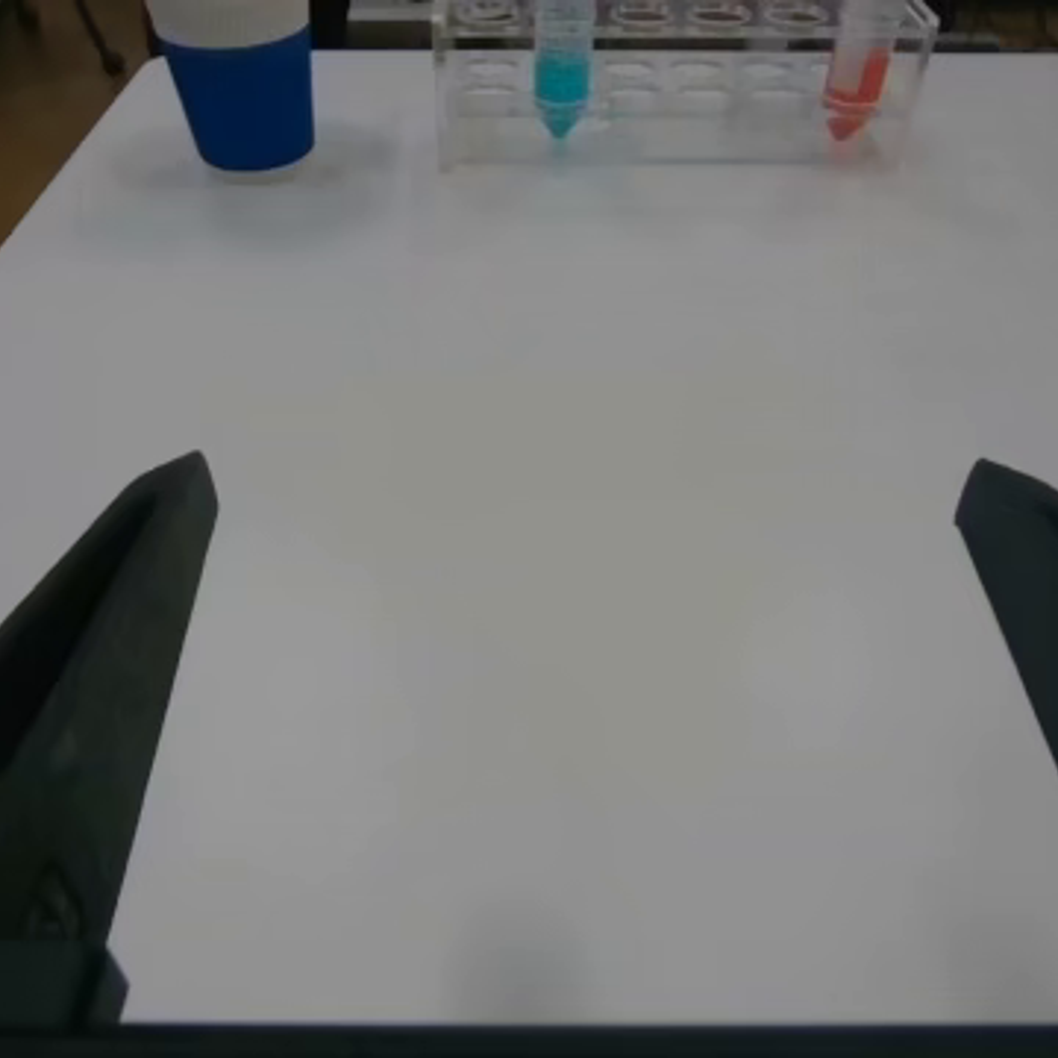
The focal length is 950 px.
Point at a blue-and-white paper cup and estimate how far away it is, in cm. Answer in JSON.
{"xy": [239, 48], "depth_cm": 42.4}
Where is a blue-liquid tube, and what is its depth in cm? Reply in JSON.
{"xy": [565, 86], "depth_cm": 46.1}
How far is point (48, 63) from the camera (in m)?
2.507
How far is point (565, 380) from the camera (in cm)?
36.5
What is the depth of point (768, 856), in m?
0.234
